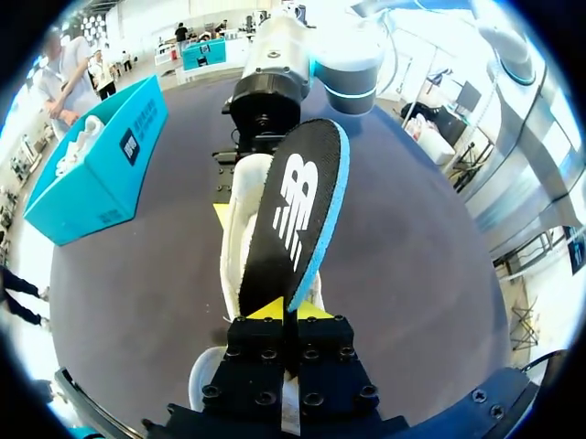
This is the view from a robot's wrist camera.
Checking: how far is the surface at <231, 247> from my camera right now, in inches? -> 6.0 in.
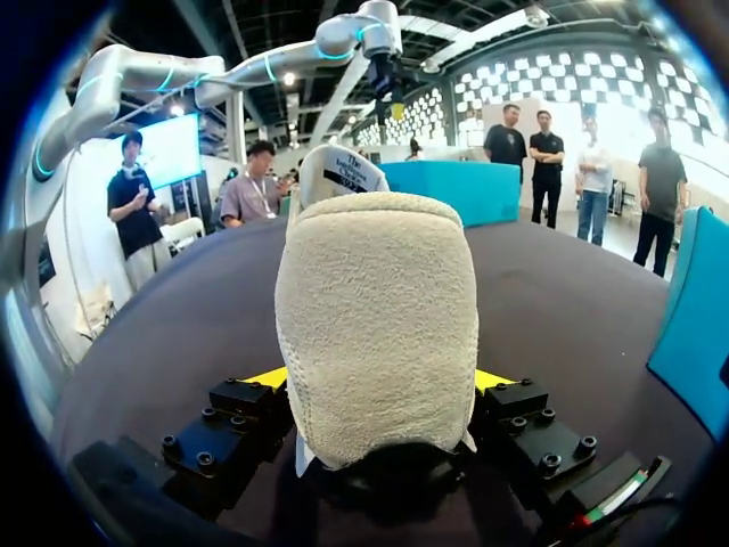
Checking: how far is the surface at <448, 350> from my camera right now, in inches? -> 2.4 in.
